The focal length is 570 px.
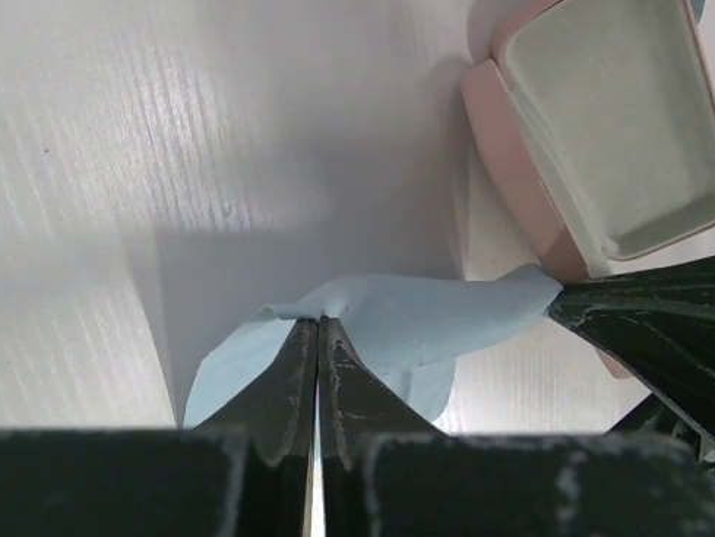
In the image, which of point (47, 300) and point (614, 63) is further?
point (614, 63)

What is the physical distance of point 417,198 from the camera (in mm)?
232

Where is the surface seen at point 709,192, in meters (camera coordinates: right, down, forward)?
(0.184, -0.040, 0.307)

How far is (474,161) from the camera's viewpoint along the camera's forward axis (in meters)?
0.248

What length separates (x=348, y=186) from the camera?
8.23 inches

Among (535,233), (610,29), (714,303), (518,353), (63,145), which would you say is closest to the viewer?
(63,145)

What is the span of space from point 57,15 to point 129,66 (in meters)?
0.021

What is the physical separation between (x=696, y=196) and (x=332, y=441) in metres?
0.305

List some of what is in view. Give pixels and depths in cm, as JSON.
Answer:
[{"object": "light-blue cloth", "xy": [401, 322], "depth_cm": 18.9}, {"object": "open case", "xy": [620, 97], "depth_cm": 25.8}]

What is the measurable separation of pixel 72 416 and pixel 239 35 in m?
0.126

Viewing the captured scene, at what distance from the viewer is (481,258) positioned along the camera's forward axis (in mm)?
267

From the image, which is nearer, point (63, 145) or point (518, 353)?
point (63, 145)

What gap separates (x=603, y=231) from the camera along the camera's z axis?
318 millimetres

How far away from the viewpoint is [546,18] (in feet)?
0.758

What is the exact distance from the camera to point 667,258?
0.383 metres

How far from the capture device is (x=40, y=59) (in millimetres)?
138

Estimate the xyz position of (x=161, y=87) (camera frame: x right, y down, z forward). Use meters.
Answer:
(-0.057, -0.052, 0.158)

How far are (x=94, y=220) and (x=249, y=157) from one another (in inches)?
2.05
